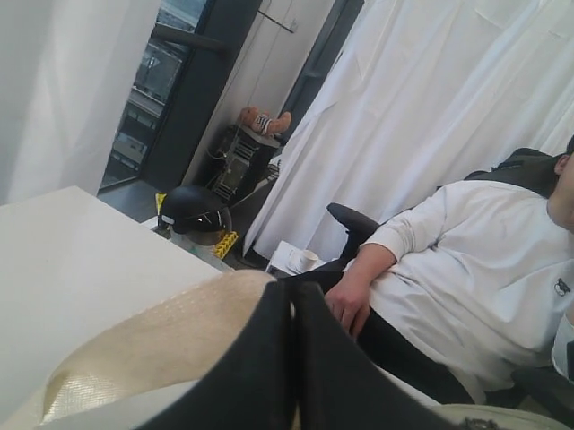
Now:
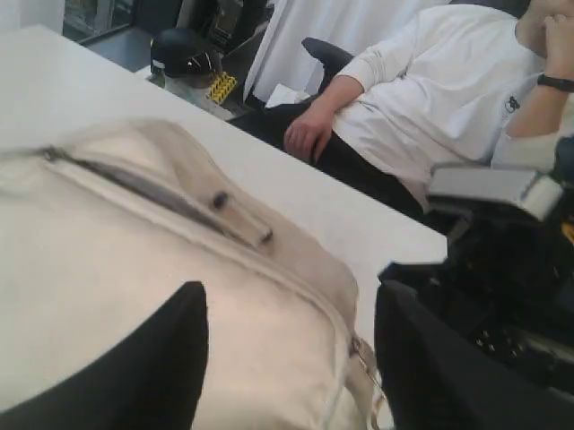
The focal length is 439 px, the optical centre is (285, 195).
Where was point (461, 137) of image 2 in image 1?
[513, 321]
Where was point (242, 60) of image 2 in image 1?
[244, 215]
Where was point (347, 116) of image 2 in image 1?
[384, 290]
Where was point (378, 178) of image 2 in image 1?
[426, 366]
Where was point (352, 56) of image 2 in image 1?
[378, 224]
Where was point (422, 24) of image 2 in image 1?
[450, 199]
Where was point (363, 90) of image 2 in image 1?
[396, 261]
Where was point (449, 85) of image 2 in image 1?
[490, 262]
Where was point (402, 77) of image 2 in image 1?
[433, 249]
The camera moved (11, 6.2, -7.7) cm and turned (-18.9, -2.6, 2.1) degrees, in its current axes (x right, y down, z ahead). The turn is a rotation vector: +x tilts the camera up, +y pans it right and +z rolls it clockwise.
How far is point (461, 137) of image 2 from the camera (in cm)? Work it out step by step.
Same point in image 1: (513, 321)
Lens distortion: small
With the camera's turn undone = (513, 321) rotated by (18.9, 2.6, -2.1) degrees = (532, 165)
Parallax in x = 532 − 461 = 71 px
Pixels from centre = 532 − 285 = 247 px
Depth = (focal length × move right − pixels from centre × move ahead) ÷ parallax = (439 × 11 − 247 × (-7.7)) ÷ 71 = (4829 − (-1901.9)) ÷ 71 = 6730.9 ÷ 71 = 94.8 cm
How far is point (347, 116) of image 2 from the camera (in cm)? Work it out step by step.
Same point in image 1: (384, 290)
Lens distortion: small
With the camera's turn undone = (384, 290) rotated by (18.9, 2.6, -2.1) degrees = (404, 140)
Parallax in x = 404 − 347 = 57 px
Pixels from centre = 404 − 285 = 119 px
Depth = (focal length × move right − pixels from centre × move ahead) ÷ parallax = (439 × 11 − 119 × (-7.7)) ÷ 57 = (4829 − (-916.3)) ÷ 57 = 5745.3 ÷ 57 = 100.8 cm
